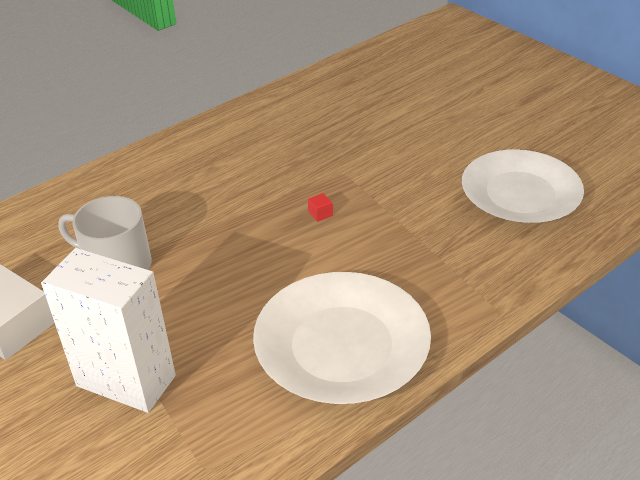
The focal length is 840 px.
Q: How far does the plate located at (342,337) lie from the point of view of this shot?
a. 1043 millimeters
b. 605 millimeters
A: a
Q: Estimate the distance between the camera and the box located at (111,328).
a. 1441 millimeters
b. 887 millimeters
c. 336 millimeters
d. 546 millimeters
A: b
Q: nearer the camera? the block located at (320,207) or the spot at (626,287)
a. the block located at (320,207)
b. the spot at (626,287)
A: a
Q: Could you check which is nearer to the camera, the spot at (143,326) or the spot at (96,49)?
a. the spot at (143,326)
b. the spot at (96,49)
A: a
Q: Which of the spot at (333,275) or the spot at (411,134) is the shorter distance from the camera?
a. the spot at (411,134)
b. the spot at (333,275)
A: b
Q: camera to the spot at (319,337) distance pls
a. 368 millimeters
b. 1044 millimeters
c. 620 millimeters
d. 219 millimeters
A: b
Q: Quick one: depth of the spot at (240,438)?
a. 89 millimeters
b. 428 millimeters
c. 195 millimeters
d. 940 millimeters
A: d
